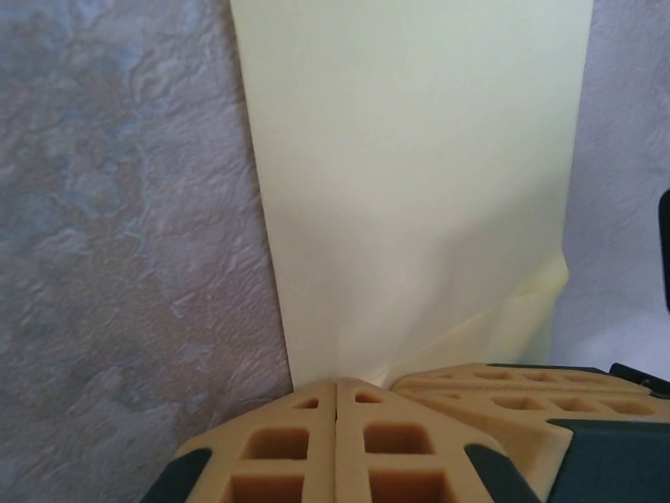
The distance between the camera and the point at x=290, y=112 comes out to 69 mm.
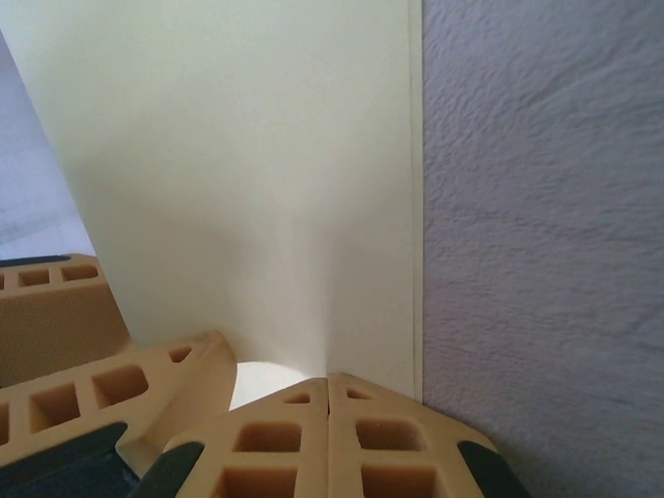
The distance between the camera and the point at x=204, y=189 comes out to 85 mm.
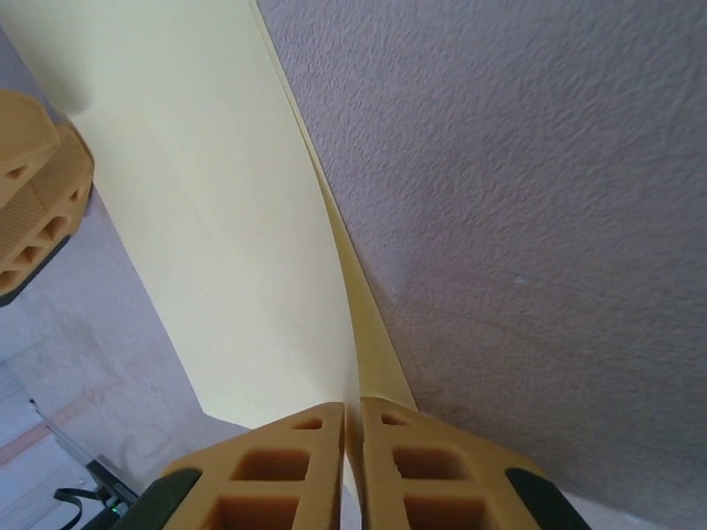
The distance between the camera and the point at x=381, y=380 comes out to 96 mm.
